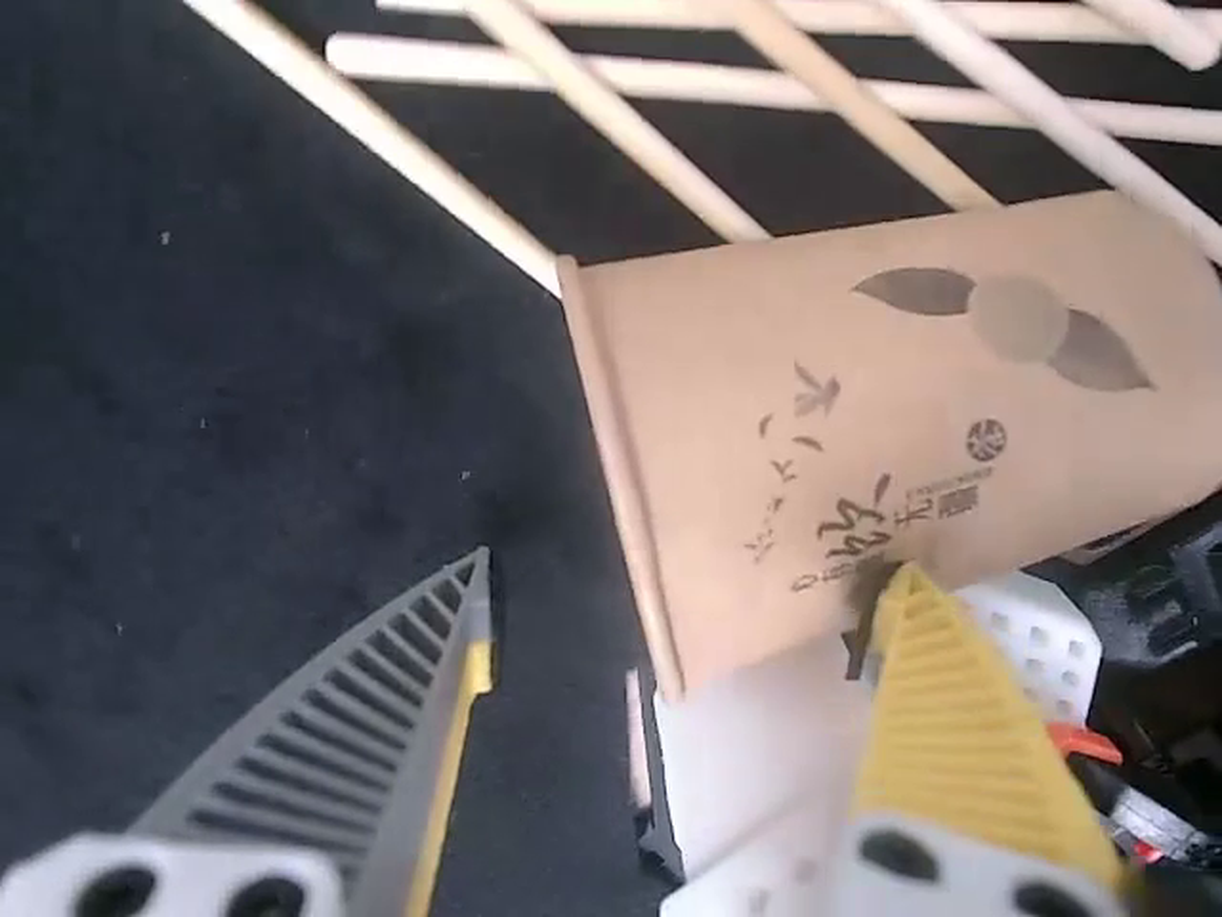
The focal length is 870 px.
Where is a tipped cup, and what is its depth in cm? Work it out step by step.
Location: (877, 402)
Opposite edges: (874, 225), (962, 583)
Apparent span = sqrt((962 - 874)^2 + (583 - 225)^2) = 369 px
Actual span ≈ 6.4 cm
Depth = focal length * actual span / apparent span = 870 * 6.4 / 369 = 15.1 cm
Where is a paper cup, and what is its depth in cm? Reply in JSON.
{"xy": [898, 442], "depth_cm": 14.4}
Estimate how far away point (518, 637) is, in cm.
20.3
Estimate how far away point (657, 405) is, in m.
0.13
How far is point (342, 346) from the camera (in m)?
0.17
